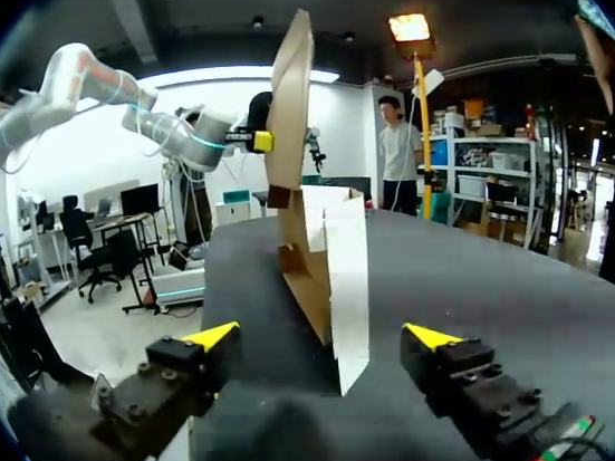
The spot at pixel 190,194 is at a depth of 1.81 m.
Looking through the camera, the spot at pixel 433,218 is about 2.59 m away.
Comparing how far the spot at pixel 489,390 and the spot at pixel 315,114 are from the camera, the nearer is the spot at pixel 489,390.
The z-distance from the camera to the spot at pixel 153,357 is 0.07 m.
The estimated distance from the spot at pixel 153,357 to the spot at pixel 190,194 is 2.01 m.
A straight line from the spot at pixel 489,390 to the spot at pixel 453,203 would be 3.21 m long.
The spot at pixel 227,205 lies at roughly 2.85 m from the camera.
